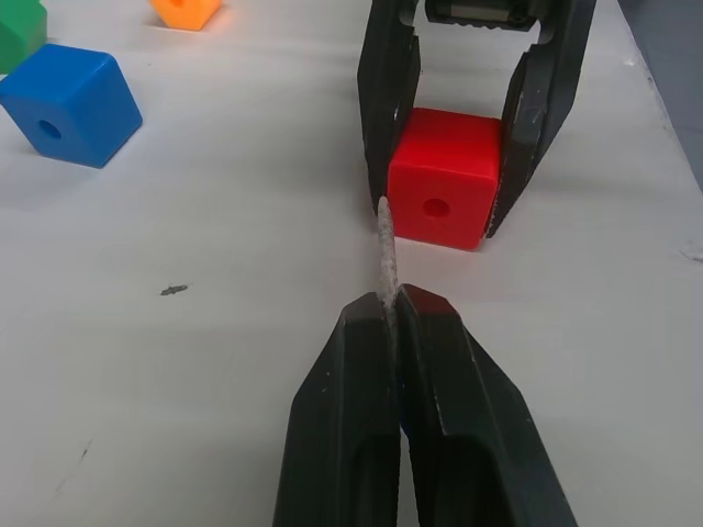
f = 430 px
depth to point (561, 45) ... 4.4 inches
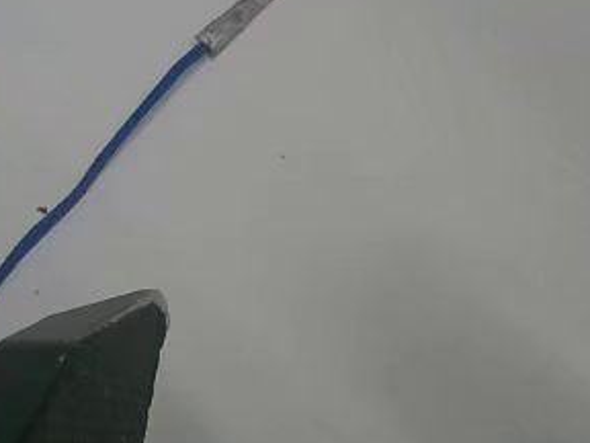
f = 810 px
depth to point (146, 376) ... 3.8 inches
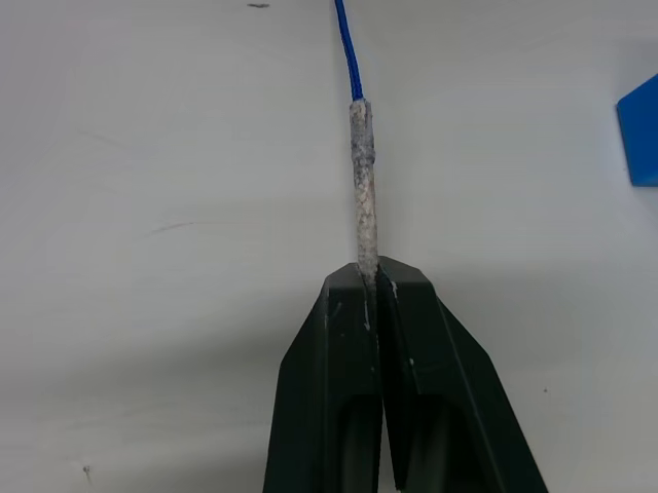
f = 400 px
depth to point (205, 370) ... 3.7 inches
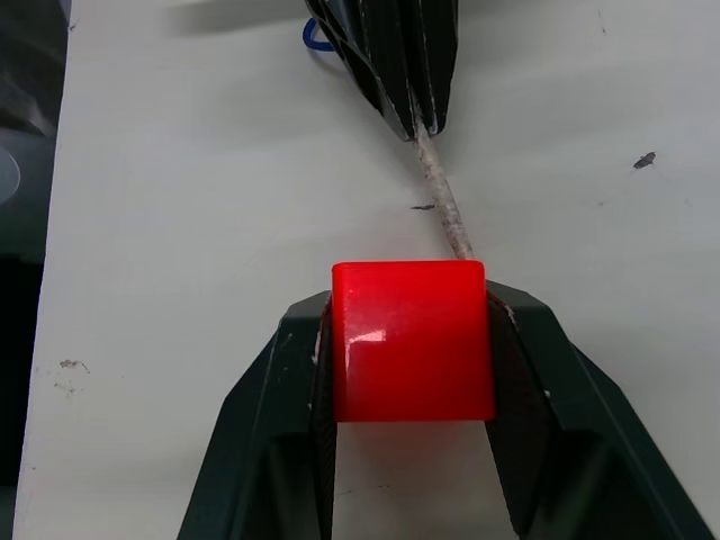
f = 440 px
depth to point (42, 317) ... 4.4 inches
